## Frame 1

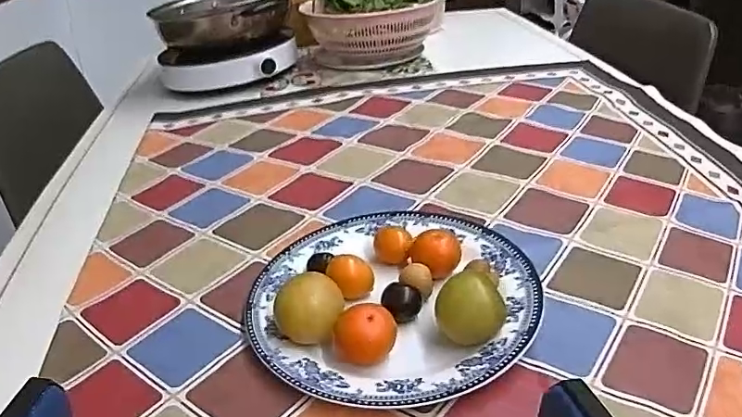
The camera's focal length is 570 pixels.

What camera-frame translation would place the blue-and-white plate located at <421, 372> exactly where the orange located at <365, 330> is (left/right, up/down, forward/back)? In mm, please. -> 37 mm to the left; 28 mm up; 2 mm forward.
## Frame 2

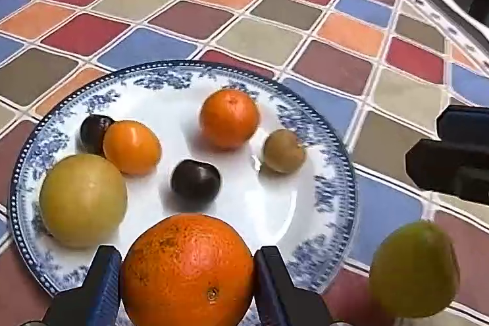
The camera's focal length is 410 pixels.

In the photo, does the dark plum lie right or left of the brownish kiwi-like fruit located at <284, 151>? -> Left.
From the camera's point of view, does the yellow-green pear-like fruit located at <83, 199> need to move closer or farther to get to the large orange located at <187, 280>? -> Closer.
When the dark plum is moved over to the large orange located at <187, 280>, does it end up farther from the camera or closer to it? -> Closer.
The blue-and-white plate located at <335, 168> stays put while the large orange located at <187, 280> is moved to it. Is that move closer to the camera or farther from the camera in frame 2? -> Farther.
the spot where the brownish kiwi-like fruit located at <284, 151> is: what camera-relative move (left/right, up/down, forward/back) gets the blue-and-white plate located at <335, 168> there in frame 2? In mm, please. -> 36 mm to the left; 11 mm up; 4 mm back.
